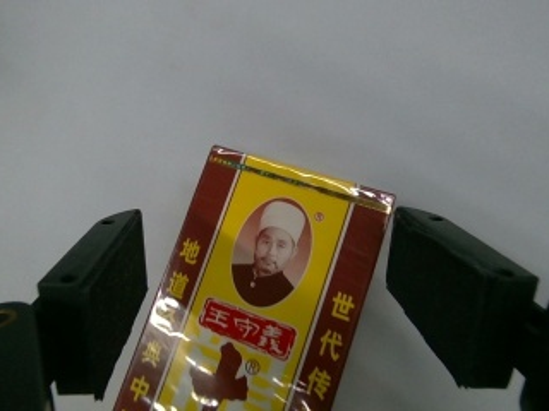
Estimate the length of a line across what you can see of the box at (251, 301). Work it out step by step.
Actual size ≈ 5.8 cm
Opposite edges: (165, 274), (354, 333)
Size in pixels = √((354 − 165)² + (333 − 274)²) = 198 px
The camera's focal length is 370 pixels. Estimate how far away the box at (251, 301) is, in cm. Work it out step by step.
Distance from the camera = focal length × actual size ÷ size in pixels = 370 × 5.8 ÷ 198 = 10.8 cm
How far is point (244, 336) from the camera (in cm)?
10.8
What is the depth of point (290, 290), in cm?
10.7
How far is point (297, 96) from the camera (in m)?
0.145
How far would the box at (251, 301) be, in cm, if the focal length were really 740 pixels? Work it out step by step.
Distance from the camera = focal length × actual size ÷ size in pixels = 740 × 5.8 ÷ 198 = 21.7 cm
